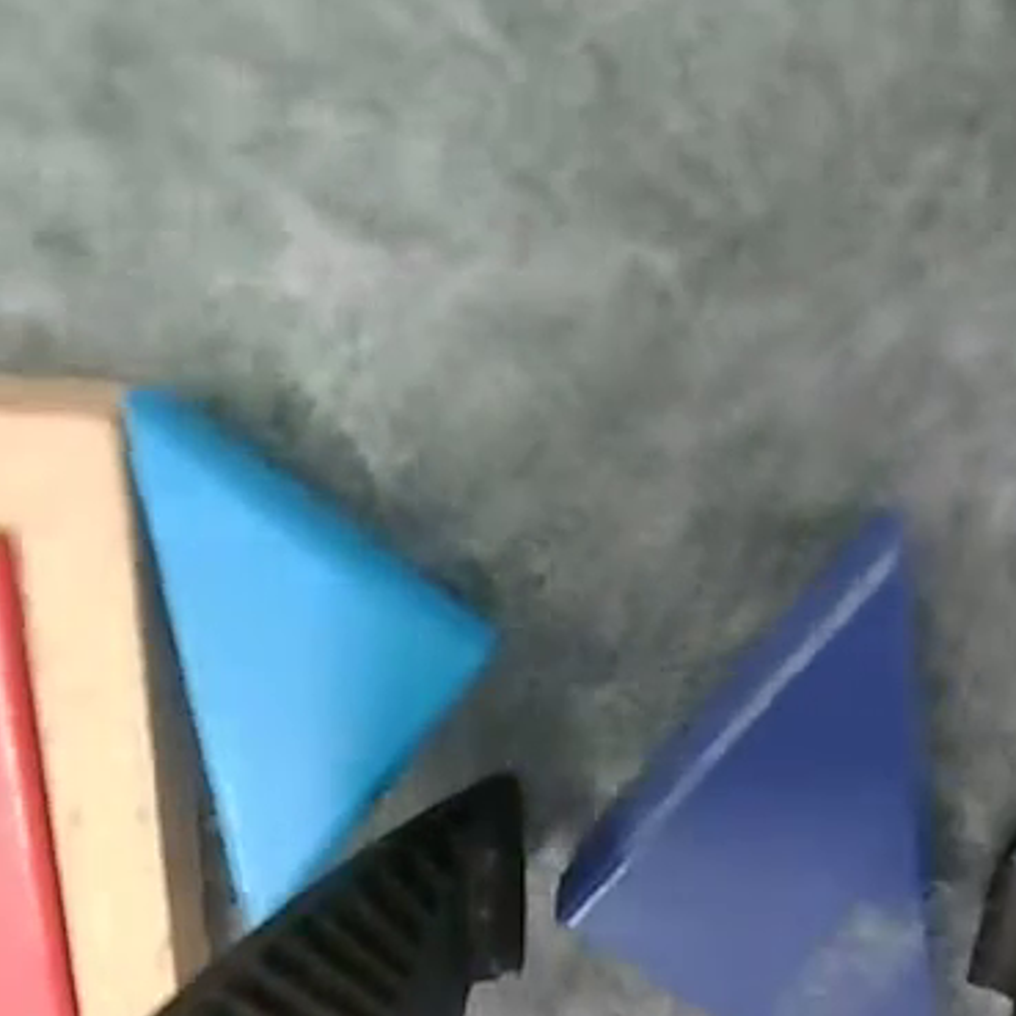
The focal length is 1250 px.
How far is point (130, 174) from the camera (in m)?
0.100
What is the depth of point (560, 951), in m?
0.128
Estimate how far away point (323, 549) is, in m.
0.101
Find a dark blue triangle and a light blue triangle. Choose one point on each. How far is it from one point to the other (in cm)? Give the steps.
Dark blue triangle: at (802, 766), depth ≈ 10.9 cm
Light blue triangle: at (295, 642), depth ≈ 10.3 cm
Difference across the image ≈ 4.4 cm
Depth difference = 10.9 - 10.3 = 0.6 cm
Total distance = sqrt(difference across the image^2 + depth difference^2) = sqrt(4.4^2 + 0.6^2) = 4.4 cm
